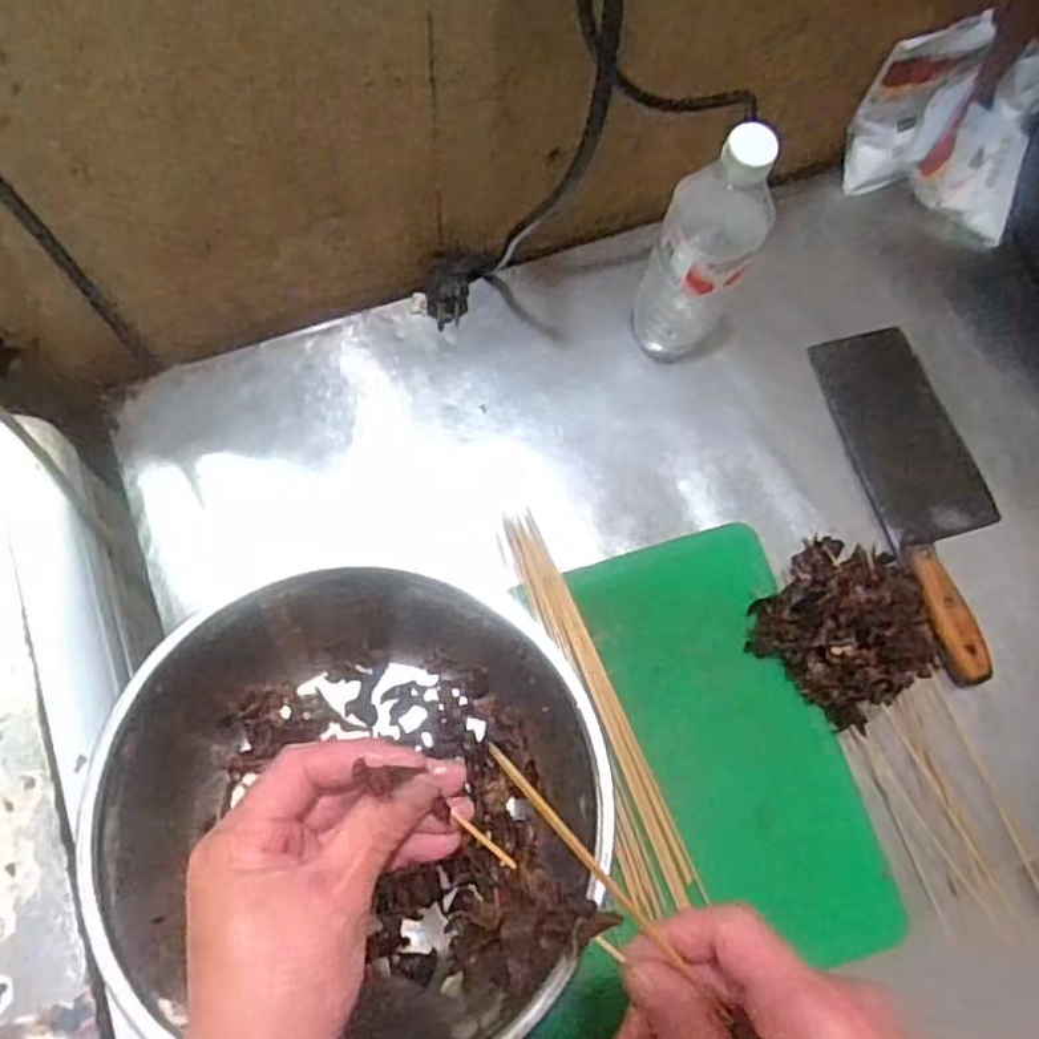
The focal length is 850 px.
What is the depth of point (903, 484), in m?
0.706
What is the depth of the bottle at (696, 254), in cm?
64.5
